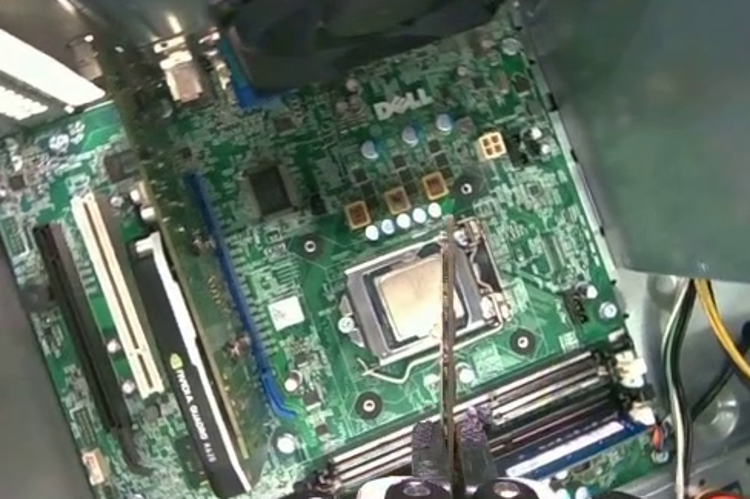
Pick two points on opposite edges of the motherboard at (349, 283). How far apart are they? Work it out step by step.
Physical size ≈ 24.3 cm
Opposite edges: (56, 383), (581, 205)
Apparent size = √((581 - 56)² + (383 - 205)²) = 554 px
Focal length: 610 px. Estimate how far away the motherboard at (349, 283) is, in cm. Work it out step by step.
Depth = focal length · physical size / apparent size = 610 · 24.3 / 554 = 26.8 cm
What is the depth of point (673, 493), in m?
0.29
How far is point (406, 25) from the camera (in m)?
0.22
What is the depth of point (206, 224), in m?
0.25
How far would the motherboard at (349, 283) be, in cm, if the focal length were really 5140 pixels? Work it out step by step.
Depth = focal length · physical size / apparent size = 5140 · 24.3 / 554 = 225.5 cm
